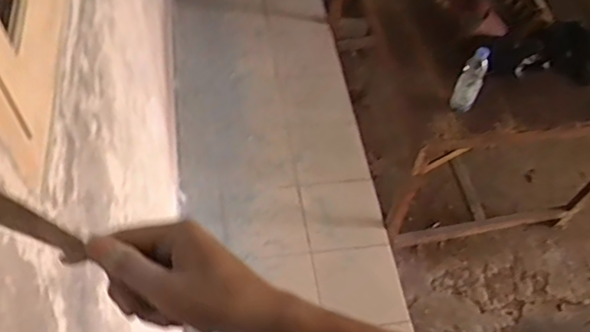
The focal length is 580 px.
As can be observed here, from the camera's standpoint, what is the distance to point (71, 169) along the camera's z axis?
2.387ft

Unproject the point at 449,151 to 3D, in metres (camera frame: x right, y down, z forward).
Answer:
(0.517, -0.050, 1.929)

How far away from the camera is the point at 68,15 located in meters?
0.802

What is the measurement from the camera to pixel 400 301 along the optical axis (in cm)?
196.7

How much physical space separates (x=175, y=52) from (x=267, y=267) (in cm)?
109.4

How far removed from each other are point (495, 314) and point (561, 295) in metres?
0.280

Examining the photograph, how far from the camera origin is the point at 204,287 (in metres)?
0.367

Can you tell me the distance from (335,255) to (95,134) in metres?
1.273

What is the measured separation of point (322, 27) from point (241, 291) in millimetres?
2575

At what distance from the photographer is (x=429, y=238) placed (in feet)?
7.789

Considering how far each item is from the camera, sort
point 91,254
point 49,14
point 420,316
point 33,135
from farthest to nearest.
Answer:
point 420,316 → point 49,14 → point 33,135 → point 91,254

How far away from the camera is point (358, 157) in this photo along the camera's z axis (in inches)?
91.21

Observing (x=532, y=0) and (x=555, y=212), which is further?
(x=555, y=212)

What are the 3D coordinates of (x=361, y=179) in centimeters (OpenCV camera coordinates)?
(26.3, 5.3, 229.0)

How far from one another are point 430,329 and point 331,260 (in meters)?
0.576

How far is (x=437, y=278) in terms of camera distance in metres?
2.363

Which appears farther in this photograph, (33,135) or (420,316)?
(420,316)

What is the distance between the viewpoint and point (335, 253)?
2.027 m

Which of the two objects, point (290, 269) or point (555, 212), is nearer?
point (290, 269)

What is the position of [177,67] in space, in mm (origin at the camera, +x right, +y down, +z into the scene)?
(-514, -431, 2521)

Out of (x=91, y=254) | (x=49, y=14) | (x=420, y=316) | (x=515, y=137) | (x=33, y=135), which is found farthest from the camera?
(x=420, y=316)

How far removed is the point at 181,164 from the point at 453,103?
3.688 feet

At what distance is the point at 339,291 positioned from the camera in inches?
80.48
